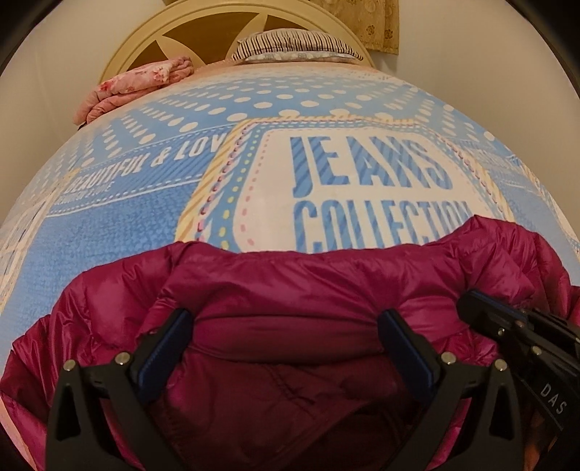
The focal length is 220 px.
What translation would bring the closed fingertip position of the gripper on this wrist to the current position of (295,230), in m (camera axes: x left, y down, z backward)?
(-0.009, -0.046, -0.014)

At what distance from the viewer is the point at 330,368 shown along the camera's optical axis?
3.50 inches

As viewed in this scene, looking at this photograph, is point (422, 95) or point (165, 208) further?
point (422, 95)

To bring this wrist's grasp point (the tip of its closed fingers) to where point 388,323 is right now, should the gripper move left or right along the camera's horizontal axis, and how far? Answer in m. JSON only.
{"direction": "right", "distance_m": 0.049}

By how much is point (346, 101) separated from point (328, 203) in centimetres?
27.8

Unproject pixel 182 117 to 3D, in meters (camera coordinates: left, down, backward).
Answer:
(0.170, -0.219, -0.302)

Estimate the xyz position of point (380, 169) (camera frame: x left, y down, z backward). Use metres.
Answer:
(-0.091, -0.072, -0.182)

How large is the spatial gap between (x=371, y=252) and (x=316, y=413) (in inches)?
3.32

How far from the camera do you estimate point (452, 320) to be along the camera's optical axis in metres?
0.096

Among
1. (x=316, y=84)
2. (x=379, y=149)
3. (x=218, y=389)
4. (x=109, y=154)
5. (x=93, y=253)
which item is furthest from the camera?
(x=316, y=84)

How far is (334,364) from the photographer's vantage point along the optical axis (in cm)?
9.0

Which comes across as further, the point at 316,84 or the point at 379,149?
the point at 316,84

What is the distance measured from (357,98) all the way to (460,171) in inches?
9.95

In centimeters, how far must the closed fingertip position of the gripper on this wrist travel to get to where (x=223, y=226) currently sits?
6.6

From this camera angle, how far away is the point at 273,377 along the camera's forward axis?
0.085 m

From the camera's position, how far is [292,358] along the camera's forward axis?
0.091 metres

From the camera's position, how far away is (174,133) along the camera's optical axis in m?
0.261

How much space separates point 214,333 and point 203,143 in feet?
0.713

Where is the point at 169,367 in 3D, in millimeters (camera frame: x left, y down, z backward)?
(48, 51, -75)

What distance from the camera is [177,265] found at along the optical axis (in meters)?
0.105

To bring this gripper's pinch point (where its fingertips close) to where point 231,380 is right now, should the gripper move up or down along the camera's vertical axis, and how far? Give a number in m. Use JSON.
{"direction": "down", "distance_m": 0.024}

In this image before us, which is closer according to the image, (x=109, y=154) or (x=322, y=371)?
(x=322, y=371)

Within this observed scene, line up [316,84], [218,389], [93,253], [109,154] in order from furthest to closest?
[316,84]
[109,154]
[93,253]
[218,389]

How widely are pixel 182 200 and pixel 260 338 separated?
131mm

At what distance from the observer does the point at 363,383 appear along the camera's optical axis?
3.24 inches

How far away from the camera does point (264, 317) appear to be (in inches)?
3.78

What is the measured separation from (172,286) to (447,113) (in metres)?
0.608
